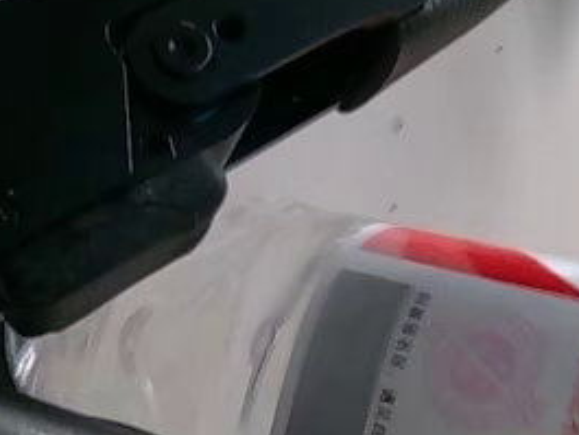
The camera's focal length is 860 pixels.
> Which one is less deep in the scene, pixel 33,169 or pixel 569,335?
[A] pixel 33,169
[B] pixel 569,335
A
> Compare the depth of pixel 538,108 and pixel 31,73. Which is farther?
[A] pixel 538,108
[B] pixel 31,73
A
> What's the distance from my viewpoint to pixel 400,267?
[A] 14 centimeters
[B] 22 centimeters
A
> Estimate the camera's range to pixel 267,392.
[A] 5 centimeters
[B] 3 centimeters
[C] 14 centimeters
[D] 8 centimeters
C
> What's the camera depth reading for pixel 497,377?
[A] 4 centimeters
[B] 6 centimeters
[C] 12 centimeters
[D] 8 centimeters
C
